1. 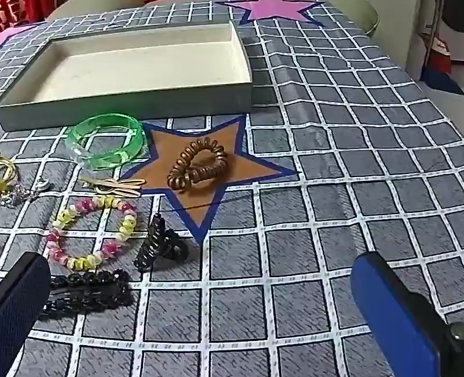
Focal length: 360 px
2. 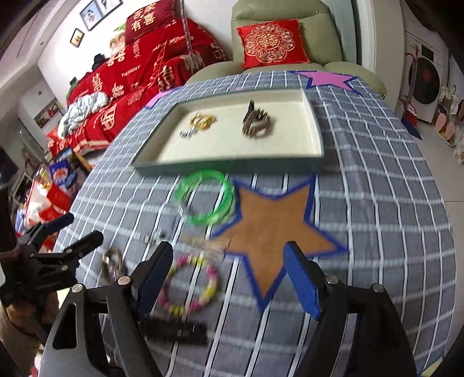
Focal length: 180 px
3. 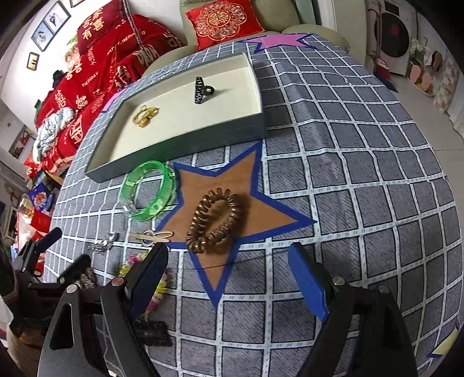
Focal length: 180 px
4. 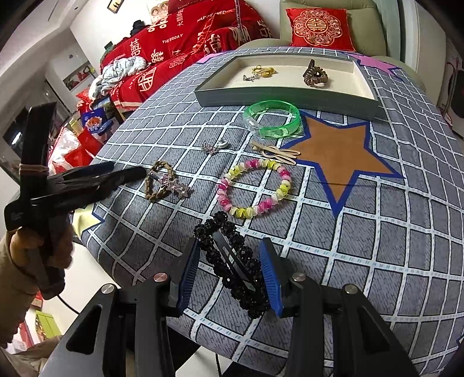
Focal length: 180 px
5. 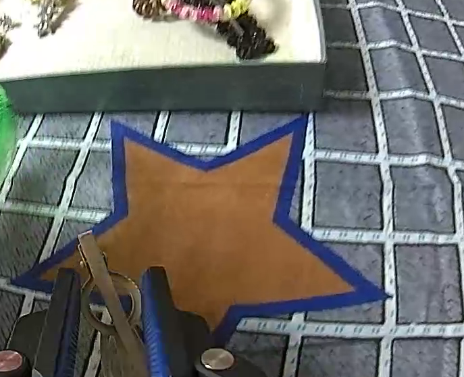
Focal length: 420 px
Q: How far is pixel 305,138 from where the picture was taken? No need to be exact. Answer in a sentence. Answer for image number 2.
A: The camera is 24 cm from pixel 305,138.
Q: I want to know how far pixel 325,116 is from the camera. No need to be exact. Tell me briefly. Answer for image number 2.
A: 26 cm from the camera.
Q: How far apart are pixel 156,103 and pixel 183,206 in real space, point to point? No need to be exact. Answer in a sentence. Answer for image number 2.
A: I get 50 cm.
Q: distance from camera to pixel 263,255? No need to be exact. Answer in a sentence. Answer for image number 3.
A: The camera is 13 cm from pixel 263,255.
